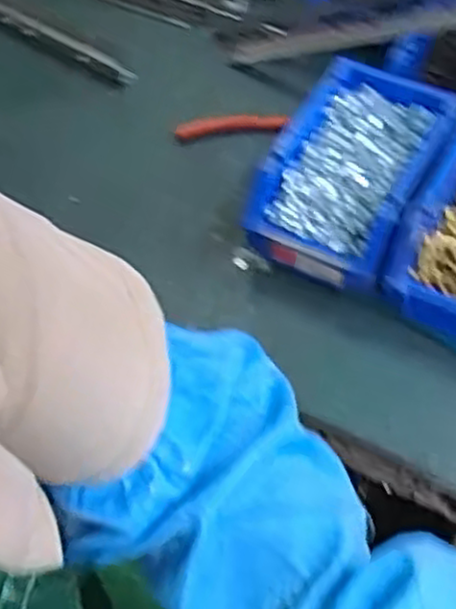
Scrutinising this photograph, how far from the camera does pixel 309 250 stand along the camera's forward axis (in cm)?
50.7

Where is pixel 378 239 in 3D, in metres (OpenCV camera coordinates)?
(0.103, -0.044, 0.494)

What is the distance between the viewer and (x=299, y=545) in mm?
282

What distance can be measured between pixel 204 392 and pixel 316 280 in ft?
0.74

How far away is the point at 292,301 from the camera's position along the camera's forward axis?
53.0 centimetres

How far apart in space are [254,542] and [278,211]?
284mm

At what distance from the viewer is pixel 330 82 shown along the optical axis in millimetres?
568

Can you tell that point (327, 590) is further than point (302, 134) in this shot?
No

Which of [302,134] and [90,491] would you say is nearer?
[90,491]

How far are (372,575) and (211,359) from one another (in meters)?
0.11

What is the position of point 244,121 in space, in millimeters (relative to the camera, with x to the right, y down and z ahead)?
(15, -156, 631)

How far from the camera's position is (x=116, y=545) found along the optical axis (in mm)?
305

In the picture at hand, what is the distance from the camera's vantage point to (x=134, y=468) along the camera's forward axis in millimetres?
304

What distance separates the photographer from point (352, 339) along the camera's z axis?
500 mm

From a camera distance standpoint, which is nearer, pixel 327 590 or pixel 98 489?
pixel 327 590

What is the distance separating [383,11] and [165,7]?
0.23 m

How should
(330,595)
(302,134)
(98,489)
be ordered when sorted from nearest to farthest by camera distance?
(330,595) < (98,489) < (302,134)

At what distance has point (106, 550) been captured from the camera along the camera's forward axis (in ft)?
1.00

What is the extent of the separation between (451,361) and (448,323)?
0.097 ft

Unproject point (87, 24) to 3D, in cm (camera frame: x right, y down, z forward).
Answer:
(-13.3, -26.9, 73.0)

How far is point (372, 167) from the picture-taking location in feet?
1.75

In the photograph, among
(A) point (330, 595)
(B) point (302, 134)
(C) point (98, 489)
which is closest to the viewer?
(A) point (330, 595)

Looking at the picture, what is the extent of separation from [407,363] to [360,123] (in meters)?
0.19
